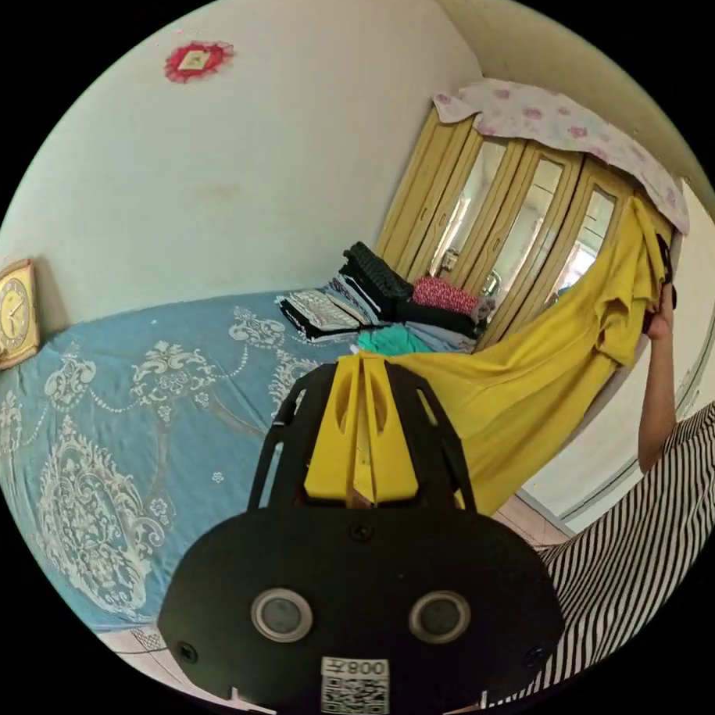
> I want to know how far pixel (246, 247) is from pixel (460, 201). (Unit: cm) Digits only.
173.5
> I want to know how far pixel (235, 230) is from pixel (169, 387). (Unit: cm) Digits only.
91.4
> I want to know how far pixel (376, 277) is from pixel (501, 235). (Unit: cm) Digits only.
110.8
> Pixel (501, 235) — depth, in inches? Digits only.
54.6
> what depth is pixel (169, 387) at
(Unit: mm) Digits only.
645
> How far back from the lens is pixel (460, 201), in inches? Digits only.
59.1
